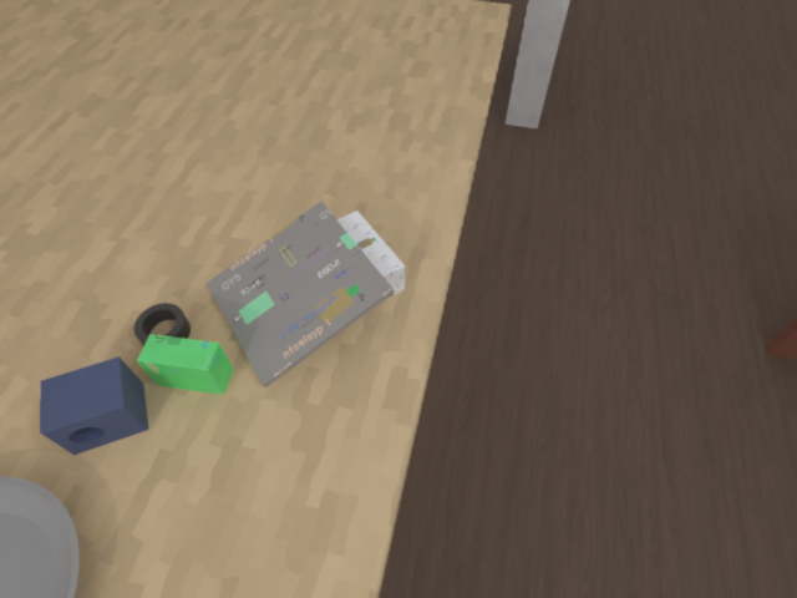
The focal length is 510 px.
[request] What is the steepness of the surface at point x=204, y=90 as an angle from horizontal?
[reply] 0 degrees
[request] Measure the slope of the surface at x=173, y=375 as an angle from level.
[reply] 90 degrees
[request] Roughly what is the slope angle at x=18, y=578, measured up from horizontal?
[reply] 0 degrees
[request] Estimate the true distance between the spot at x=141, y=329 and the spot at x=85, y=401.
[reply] 96 mm
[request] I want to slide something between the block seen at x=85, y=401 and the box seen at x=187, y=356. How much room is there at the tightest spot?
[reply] 13 mm
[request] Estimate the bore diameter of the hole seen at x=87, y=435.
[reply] 26 mm
